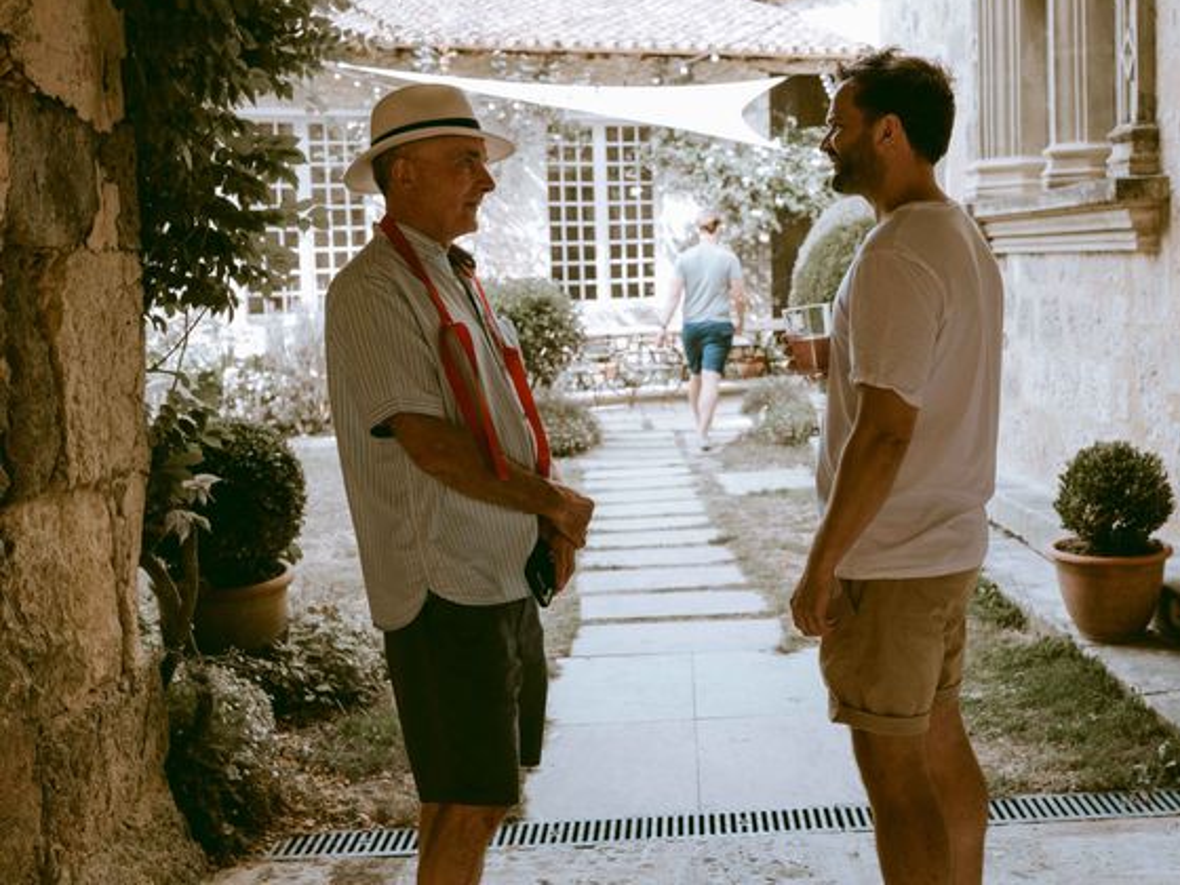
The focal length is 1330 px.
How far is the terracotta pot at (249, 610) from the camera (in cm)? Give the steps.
Endpoints: (195, 610), (289, 610)
Real size: about 29.0 cm
Size in the image = 289 - 195 = 94 px
Distance from the camera = focal length * real size / size in the image = 1330 * 29.0 / 94 = 410.3 cm
